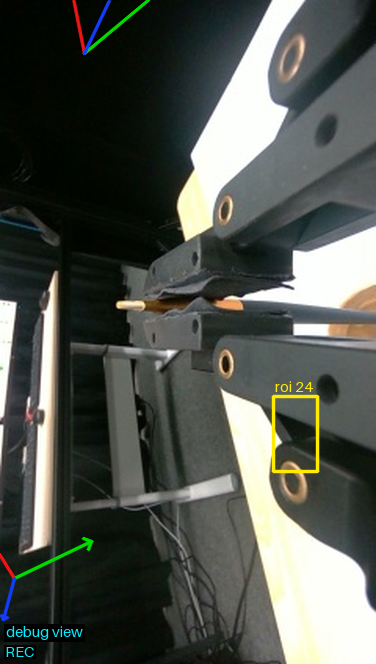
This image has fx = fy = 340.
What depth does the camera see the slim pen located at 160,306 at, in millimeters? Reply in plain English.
About 117mm from the camera.
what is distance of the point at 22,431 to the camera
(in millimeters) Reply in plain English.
That's 1727mm.
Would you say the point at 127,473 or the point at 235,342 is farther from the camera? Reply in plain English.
The point at 127,473, by depth.
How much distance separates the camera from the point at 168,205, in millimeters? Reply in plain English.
1487mm.
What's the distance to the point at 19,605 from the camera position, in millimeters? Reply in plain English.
The point at 19,605 sits about 1525mm away.
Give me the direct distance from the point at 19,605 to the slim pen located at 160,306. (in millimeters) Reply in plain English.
I'd say 2024mm.
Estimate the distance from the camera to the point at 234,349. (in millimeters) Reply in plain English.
The camera is 73mm from the point at 234,349.
